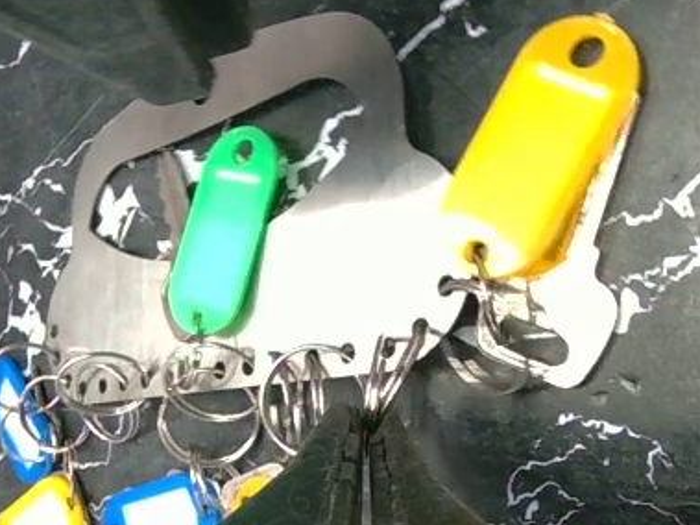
Operator: If this scene were split into depth-ordered layers for compositing, would the layer for the blue-tagged key at [10, 403] sit above the layer for the yellow-tagged key at [564, 106]?
Robot: no
Operator: If someone behind the camera can't find the blue-tagged key at [10, 403], should I say check to the right or left of the green key at [239, 182]?
Robot: left
Operator: Sweeping the gripper from the image's left edge toward its right edge, which object does it meet first, the yellow-tagged key at [564, 106] or the green key at [239, 182]?
Robot: the green key
Operator: To retreat from the yellow-tagged key at [564, 106], should a gripper at the image's centre head right or left in the picture?
Robot: left
Operator: The blue-tagged key at [10, 403] lands on which side, left or right, if the image is flipped side-to-side?
Robot: right
Operator: If pixels are streamed from the bottom row upward, does the green key at [239, 182] arrive before the blue-tagged key at [10, 403]?
Robot: no
